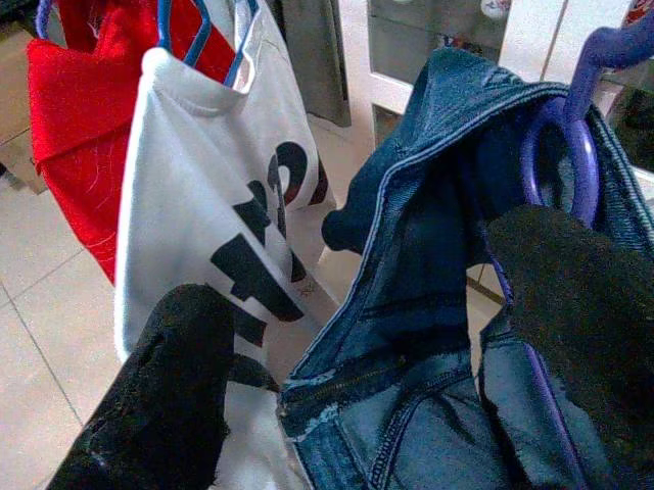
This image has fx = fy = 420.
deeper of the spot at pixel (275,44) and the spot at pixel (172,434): The spot at pixel (275,44).
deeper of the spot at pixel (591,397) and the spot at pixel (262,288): The spot at pixel (262,288).
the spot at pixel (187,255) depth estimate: 22 cm.
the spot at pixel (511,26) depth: 43 cm.
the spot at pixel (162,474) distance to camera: 6 cm.
